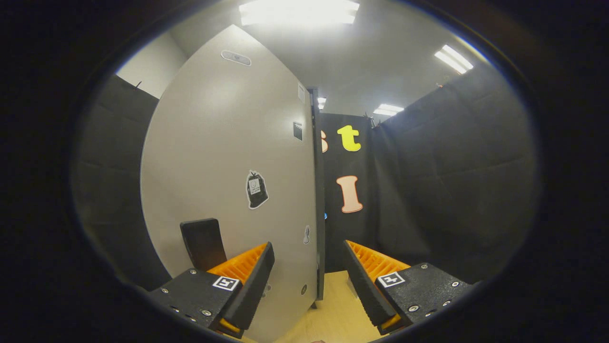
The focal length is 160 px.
- Estimate, in the real 3D scene, the distance from the spot at column 316, row 83 to the spot at column 353, row 149. Round it.
- 6 ft
- Give the depth of the spot at column 353, row 149 relative to the camera. Round it.
- 4 ft
- Where along the depth axis is the spot at column 378, row 220, counting from the camera? Round it.
- 3 ft
- Estimate how far from the lens the spot at column 351, row 86 is. Round it.
- 7 ft
- The spot at column 398, row 256 or the spot at column 356, row 85, which one's closer?
- The spot at column 398, row 256
- I'm trying to tell which is farther from the camera, the spot at column 316, row 83 or the spot at column 298, row 68.
- The spot at column 316, row 83
- What is the Euclidean distance between the spot at column 378, row 220 and the spot at column 398, row 256? Round it.
- 1 ft
